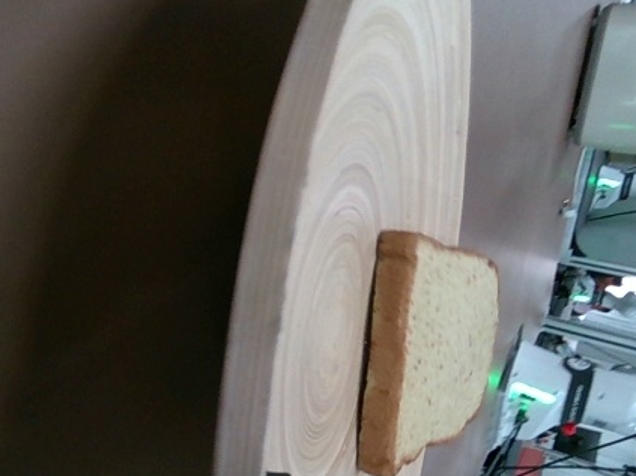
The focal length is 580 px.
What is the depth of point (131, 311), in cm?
16.4
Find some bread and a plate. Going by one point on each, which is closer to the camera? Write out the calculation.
Bread: at (430, 341), depth ≈ 26.2 cm
Plate: at (348, 221), depth ≈ 20.1 cm
Compare the depths: 20.1 < 26.2
Closer: plate
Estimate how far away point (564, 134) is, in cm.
103.0
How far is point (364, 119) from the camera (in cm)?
19.0
